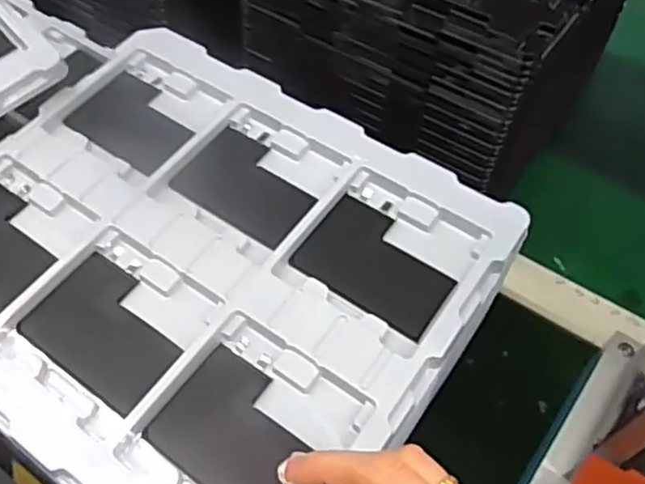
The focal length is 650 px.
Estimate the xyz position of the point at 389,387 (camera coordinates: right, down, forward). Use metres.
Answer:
(0.034, 0.075, 0.336)

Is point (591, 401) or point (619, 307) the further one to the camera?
point (619, 307)

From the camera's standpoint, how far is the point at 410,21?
1.326 feet

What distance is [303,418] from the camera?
33.5 cm

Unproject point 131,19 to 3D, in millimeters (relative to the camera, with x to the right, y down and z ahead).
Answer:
(-164, -190, 544)

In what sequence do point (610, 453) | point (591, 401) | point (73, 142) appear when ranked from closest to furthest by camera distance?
point (610, 453) < point (591, 401) < point (73, 142)

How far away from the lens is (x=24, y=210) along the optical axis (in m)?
0.41

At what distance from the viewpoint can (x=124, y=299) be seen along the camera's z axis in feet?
1.21

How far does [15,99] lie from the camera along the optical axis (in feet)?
1.38

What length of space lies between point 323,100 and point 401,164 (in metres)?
0.10

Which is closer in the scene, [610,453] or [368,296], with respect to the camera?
[610,453]

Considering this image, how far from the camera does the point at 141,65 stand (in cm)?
47.9

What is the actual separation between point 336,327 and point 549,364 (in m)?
0.19

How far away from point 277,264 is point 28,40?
0.787 ft

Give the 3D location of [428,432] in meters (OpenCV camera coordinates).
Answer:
(0.069, 0.125, 0.430)

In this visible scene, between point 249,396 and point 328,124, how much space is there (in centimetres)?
19.6

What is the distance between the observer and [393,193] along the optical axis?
1.367 feet

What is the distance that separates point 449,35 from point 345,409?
8.89 inches

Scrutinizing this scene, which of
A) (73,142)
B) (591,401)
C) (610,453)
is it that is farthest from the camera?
(73,142)

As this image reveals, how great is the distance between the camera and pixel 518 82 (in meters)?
0.39

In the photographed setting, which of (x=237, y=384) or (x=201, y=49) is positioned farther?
(x=201, y=49)

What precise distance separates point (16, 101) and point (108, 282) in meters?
0.15

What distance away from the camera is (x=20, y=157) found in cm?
41.8
